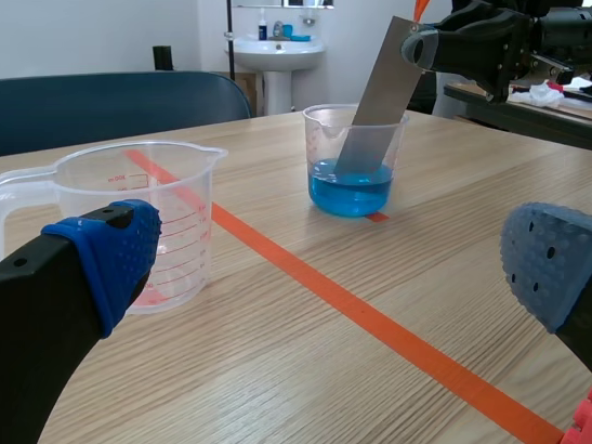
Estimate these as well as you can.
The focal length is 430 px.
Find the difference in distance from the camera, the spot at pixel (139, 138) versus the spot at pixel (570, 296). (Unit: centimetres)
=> 52.1
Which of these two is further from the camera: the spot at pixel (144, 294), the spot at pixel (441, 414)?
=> spot at pixel (144, 294)
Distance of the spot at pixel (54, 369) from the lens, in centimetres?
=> 7.8
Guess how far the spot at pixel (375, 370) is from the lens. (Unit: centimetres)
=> 22.4
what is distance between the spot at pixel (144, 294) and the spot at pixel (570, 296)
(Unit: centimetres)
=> 22.0
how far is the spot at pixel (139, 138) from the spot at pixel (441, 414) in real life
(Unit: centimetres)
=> 54.4
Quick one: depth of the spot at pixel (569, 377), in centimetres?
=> 22.4
